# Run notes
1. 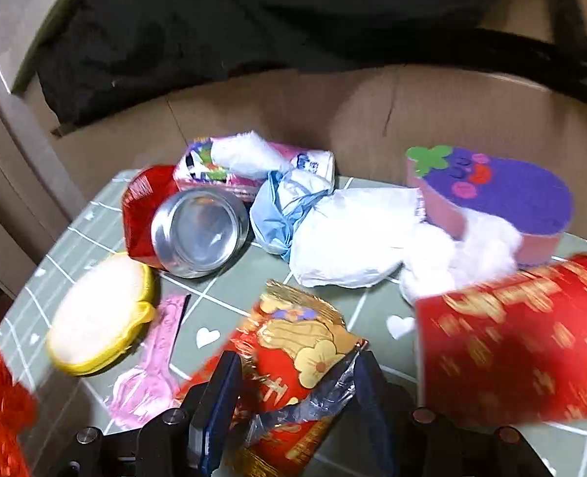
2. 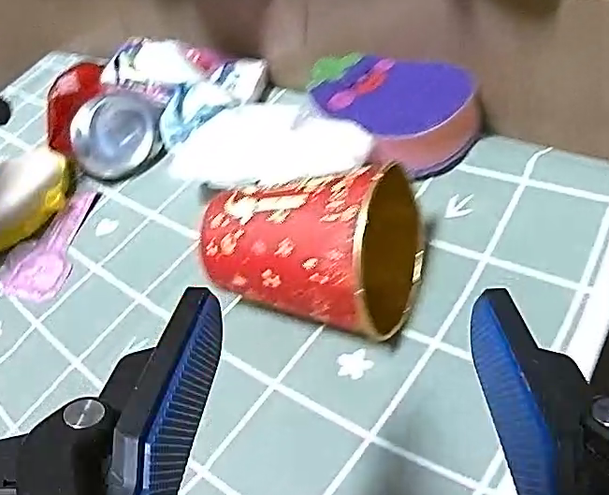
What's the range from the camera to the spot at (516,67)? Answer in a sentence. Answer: Relative to the camera, the spot at (516,67) sits at a depth of 11.0 in.
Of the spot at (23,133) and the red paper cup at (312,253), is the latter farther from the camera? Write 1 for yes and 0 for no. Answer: 0
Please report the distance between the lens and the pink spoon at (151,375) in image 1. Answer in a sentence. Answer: Along the camera's viewing axis, the pink spoon at (151,375) in image 1 is 5.9 in out.
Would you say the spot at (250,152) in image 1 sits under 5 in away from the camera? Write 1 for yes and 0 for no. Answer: 0
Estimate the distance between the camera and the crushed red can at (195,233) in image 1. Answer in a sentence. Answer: The estimated depth of the crushed red can at (195,233) in image 1 from the camera is 7.0 in.
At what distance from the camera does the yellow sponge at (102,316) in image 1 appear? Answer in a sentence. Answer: As far as I can tell, the yellow sponge at (102,316) in image 1 is 6.6 in from the camera.
